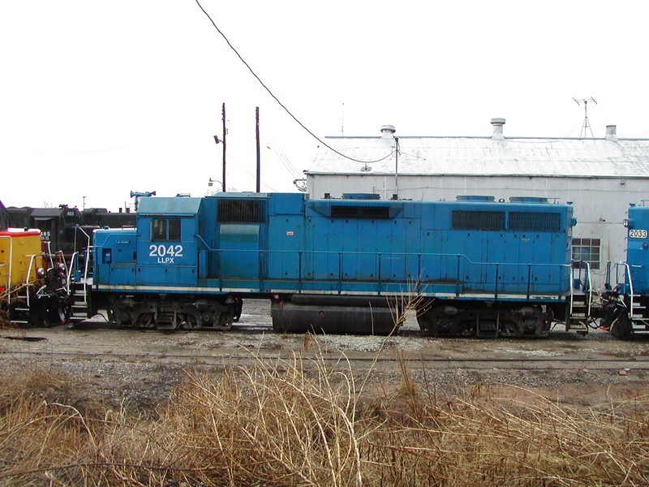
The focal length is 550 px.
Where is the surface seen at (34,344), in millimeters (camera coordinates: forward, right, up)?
(10867, -5752, -2003)

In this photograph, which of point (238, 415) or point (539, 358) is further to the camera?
point (539, 358)

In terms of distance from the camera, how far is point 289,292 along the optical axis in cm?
1271

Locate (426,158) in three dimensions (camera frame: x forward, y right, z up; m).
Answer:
(25.38, 4.72, 3.93)

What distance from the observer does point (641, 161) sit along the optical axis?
24703 millimetres

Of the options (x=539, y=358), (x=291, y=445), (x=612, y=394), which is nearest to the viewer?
(x=291, y=445)

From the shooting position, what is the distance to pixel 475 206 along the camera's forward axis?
1278 centimetres

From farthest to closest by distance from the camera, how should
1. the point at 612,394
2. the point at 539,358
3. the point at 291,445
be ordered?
the point at 539,358 → the point at 612,394 → the point at 291,445

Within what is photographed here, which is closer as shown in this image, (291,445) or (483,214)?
(291,445)

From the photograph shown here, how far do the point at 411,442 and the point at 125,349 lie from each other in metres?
7.77

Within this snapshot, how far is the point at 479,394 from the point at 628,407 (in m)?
1.60

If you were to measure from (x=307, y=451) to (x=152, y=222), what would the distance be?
10.3m

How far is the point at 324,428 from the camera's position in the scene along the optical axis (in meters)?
4.13

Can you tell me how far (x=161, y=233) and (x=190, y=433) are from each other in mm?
9255

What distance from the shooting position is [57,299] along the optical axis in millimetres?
13547

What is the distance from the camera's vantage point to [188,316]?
42.9 feet

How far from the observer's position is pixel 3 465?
4156 millimetres

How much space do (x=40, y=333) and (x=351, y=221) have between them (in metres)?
7.64

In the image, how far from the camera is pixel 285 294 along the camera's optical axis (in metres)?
12.8

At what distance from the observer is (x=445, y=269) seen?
12.8 m

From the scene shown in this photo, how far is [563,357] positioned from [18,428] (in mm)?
9353

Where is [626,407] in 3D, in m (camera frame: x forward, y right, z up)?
(6.09, 3.36, -1.82)

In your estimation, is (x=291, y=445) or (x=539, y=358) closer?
(x=291, y=445)
